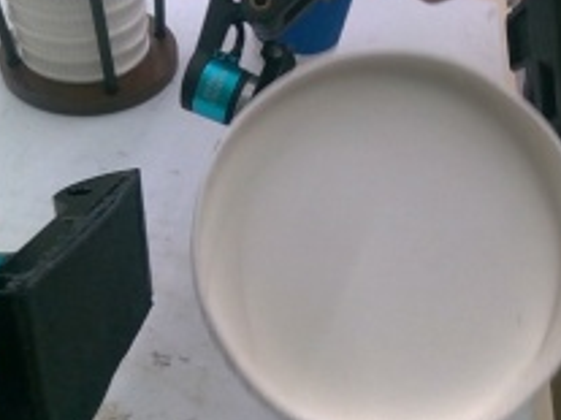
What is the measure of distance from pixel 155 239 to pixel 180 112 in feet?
0.32

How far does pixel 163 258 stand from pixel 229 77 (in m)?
0.16

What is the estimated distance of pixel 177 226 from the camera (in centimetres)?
30.5

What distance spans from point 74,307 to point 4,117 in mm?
307

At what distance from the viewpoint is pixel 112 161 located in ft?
1.09

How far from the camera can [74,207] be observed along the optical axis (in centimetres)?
9.1

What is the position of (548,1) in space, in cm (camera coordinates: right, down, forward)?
(6.5, -5.0, 13.6)

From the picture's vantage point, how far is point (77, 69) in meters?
0.35

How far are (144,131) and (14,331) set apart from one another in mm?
292

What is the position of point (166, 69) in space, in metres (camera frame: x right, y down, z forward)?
(-0.071, -0.089, 0.375)

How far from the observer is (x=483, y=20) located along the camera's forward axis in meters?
0.47

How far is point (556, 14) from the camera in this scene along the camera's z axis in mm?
135

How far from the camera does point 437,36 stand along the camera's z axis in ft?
1.46

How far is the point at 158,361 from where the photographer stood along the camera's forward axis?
25.7 cm

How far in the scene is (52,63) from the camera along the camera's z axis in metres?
0.35

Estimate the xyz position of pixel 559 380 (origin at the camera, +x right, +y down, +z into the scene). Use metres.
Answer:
(0.171, 0.105, 0.350)

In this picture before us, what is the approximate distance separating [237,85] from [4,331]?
9.1 cm
